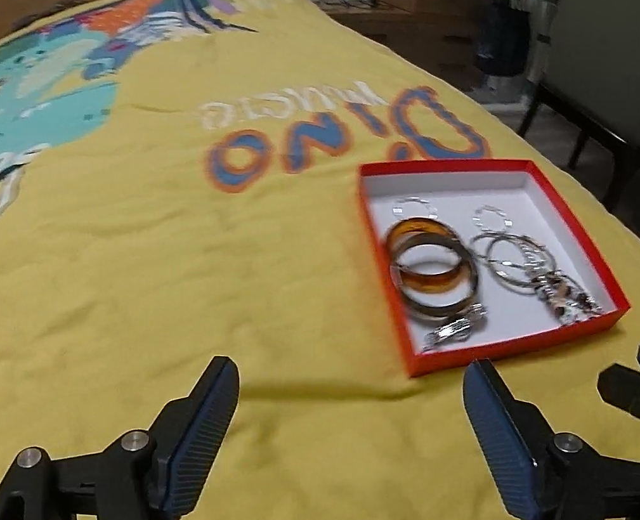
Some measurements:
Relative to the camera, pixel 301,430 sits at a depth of 0.237 metres.
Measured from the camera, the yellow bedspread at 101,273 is 0.318 metres away.
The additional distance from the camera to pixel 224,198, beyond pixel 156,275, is 0.070 metres.
